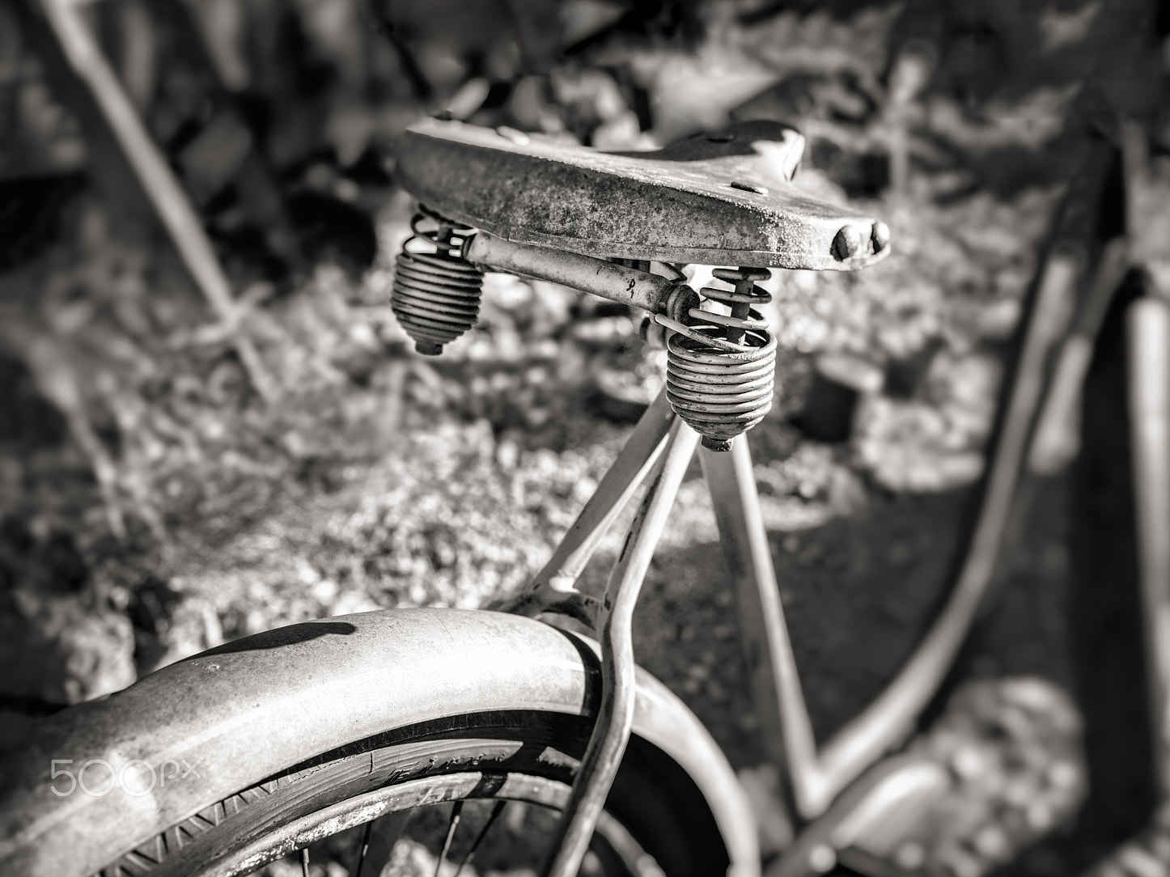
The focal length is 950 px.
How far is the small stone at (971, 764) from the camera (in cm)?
236.1
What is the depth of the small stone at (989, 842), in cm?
224.2
